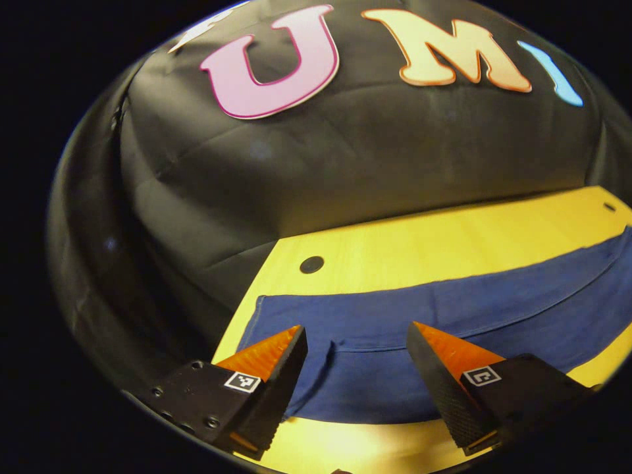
Query: Which one is farther, camera-wise: the spot at pixel (251, 371) or the spot at pixel (399, 112)? Return JSON.
Result: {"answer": "spot at pixel (399, 112)"}
Query: Which one is farther, camera-wise: the spot at pixel (314, 93) or the spot at pixel (316, 360)? Return JSON.
Result: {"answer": "spot at pixel (314, 93)"}
Query: Which one is farther, camera-wise: the spot at pixel (412, 293) or the spot at pixel (409, 269)? Return JSON.
Result: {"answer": "spot at pixel (409, 269)"}
Query: Distance from camera to the spot at pixel (473, 230): does it exceed 0.7 m? Return JSON.
Result: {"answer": false}
